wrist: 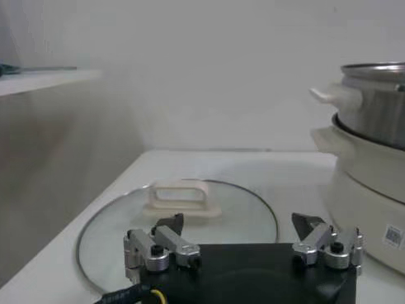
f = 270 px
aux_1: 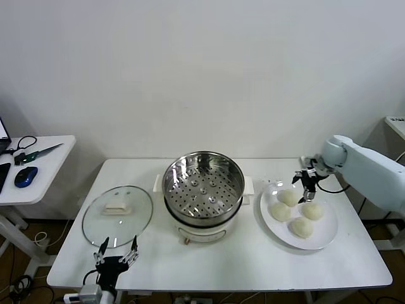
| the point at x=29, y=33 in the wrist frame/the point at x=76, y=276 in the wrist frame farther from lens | The point at x=29, y=33 in the wrist frame. |
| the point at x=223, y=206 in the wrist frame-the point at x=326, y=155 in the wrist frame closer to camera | The point at x=223, y=206 in the wrist frame. |
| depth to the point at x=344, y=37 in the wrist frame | 22.4 inches. |
